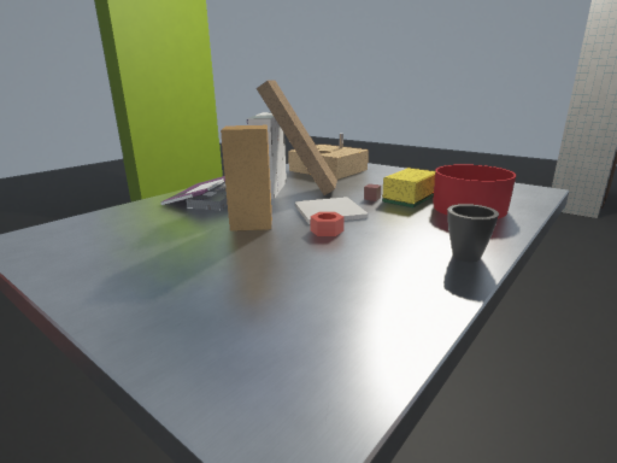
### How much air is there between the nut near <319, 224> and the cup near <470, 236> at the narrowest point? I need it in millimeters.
132

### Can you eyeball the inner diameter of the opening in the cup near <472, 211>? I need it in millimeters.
42

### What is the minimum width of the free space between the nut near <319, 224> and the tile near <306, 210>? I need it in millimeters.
10

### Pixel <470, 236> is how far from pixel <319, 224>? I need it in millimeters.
178

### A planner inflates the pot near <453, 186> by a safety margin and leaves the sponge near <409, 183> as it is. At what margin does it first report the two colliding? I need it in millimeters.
14

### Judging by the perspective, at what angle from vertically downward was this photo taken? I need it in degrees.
69

